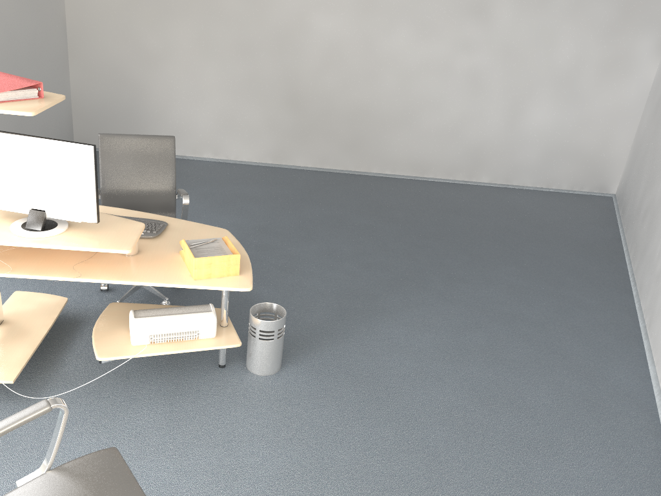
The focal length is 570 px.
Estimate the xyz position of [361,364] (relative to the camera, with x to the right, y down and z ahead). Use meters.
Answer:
(0.19, 0.72, 3.52)

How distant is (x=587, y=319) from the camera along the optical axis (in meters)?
4.41

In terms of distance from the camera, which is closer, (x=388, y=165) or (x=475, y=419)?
(x=475, y=419)

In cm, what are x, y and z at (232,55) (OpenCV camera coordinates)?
(-113, -222, 659)

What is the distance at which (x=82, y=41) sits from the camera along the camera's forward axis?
6400 mm

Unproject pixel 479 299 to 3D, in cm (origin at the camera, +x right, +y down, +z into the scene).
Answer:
(117, 41, 449)

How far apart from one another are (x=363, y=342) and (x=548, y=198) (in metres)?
4.54

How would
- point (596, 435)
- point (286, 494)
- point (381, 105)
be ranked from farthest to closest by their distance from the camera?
point (381, 105)
point (596, 435)
point (286, 494)

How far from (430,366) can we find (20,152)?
8.36 ft

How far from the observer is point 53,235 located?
2.63 m

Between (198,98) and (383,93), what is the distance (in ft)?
7.26

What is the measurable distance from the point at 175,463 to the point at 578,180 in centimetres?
666

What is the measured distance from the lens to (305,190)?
6.46 m

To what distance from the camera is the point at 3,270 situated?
2602 millimetres

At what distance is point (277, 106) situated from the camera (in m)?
6.88

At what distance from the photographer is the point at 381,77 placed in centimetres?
684

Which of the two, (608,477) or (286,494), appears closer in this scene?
(286,494)

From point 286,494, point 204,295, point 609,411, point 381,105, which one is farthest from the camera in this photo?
point 381,105

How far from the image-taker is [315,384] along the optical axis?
329cm

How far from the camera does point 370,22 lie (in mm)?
6577

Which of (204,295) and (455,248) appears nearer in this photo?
(204,295)

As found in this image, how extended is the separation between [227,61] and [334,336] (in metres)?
4.13

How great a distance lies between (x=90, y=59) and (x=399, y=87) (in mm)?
3591
